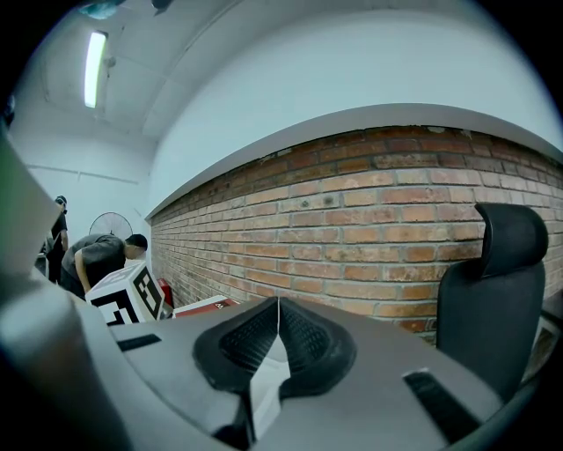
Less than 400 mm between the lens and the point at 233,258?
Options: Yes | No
No
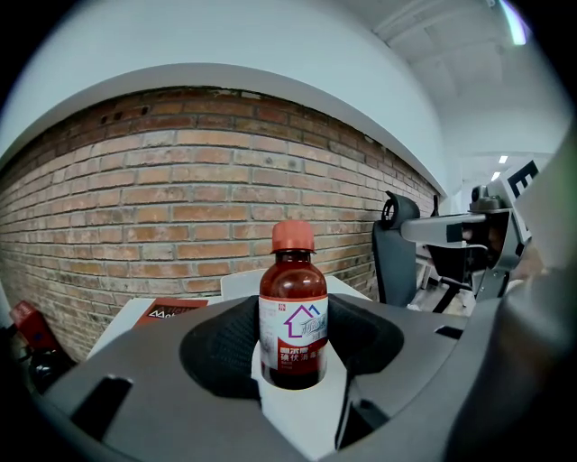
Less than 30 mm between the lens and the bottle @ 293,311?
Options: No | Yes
No
